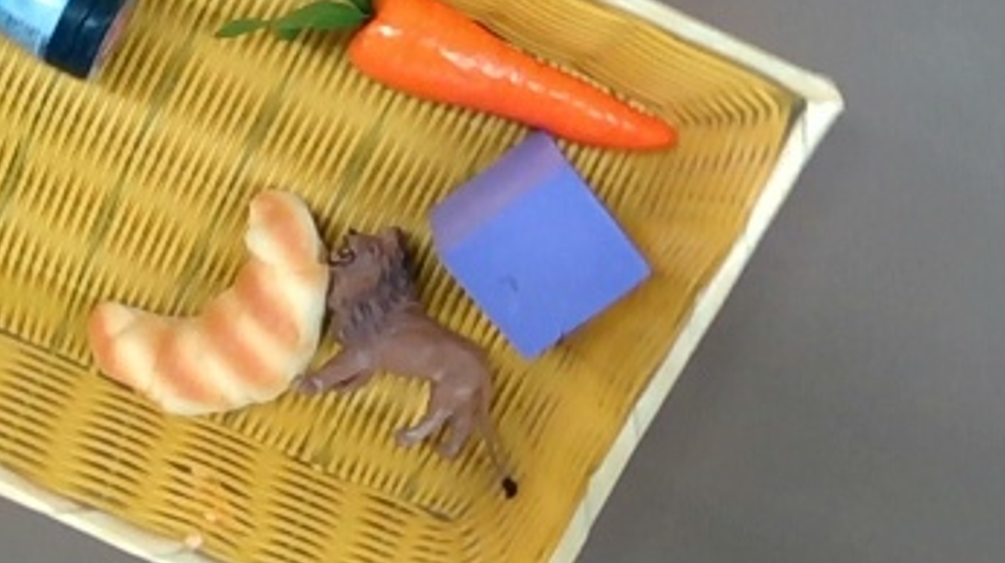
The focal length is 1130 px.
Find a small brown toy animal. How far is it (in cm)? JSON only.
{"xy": [381, 326], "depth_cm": 48.0}
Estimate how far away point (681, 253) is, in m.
0.463
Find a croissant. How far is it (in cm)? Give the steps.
Pixel: (228, 355)
Opposite edges: (133, 388), (320, 259)
Size in pixels = sqrt((320 - 133)**2 + (388 - 259)**2) = 227 px
True size ~ 10.0 cm
Distance from the camera = focal length * true size / size in pixels = 1130 * 10.0 / 227 = 49.8 cm
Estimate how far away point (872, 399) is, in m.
0.516
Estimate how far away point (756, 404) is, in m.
0.518
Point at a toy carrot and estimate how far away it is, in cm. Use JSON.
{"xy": [413, 47], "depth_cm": 44.5}
